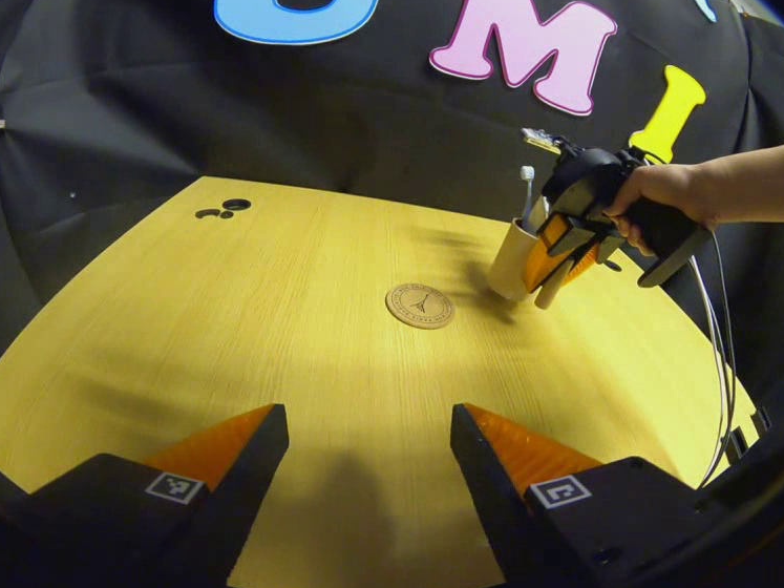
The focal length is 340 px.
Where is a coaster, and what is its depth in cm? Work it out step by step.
Location: (421, 305)
Endpoints: (388, 292), (452, 320)
Apparent size = sqrt((452 - 388)^2 + (320 - 292)^2) = 70 px
Actual size ≈ 8.8 cm
Distance = focal length * actual size / apparent size = 340 * 8.8 / 70 = 42.7 cm
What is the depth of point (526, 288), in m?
0.399
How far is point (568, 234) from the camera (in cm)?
29.5
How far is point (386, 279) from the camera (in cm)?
45.1
